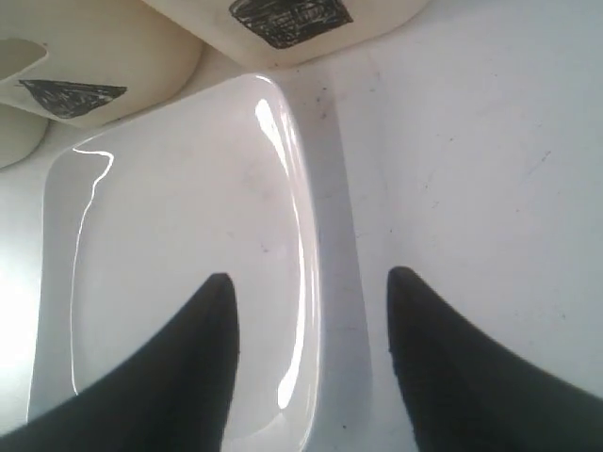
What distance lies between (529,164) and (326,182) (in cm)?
10.7

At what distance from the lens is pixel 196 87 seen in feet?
1.152

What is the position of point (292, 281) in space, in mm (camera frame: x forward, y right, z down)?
(266, -4, 42)

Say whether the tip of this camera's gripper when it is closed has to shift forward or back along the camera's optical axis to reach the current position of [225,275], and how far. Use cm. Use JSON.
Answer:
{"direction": "forward", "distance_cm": 6.0}

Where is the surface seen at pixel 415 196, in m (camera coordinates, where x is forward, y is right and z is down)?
(0.247, 0.061, -0.006)

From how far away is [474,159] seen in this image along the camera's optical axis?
239 mm

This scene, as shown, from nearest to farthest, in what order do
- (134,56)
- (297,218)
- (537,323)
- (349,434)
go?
(537,323) < (349,434) < (297,218) < (134,56)

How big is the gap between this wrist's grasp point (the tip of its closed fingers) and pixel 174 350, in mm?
41

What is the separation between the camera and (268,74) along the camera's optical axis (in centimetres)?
31.9

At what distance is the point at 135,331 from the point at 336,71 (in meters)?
0.214

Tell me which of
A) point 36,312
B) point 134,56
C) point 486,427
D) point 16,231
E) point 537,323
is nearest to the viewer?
point 486,427

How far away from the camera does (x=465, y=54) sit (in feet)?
0.846

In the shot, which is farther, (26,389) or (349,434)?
(26,389)

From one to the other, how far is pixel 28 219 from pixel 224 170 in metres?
0.199

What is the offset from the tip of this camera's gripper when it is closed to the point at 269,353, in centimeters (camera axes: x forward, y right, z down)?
(13.8, -1.6, 4.9)

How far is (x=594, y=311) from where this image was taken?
19.7cm

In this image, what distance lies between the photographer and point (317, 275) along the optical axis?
0.851 feet

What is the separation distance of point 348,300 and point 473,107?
12.2 centimetres

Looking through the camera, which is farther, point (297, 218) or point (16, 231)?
point (16, 231)

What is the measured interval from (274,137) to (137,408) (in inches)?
9.66

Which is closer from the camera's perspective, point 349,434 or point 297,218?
point 349,434

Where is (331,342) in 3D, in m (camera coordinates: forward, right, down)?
(0.246, 0.016, 0.071)

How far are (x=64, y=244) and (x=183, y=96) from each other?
145 millimetres

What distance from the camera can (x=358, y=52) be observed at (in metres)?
0.290

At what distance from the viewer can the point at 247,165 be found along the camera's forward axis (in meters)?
0.305

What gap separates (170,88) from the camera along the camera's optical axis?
354mm

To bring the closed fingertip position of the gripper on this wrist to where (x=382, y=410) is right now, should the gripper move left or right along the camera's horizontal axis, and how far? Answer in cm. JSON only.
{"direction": "right", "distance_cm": 1.9}
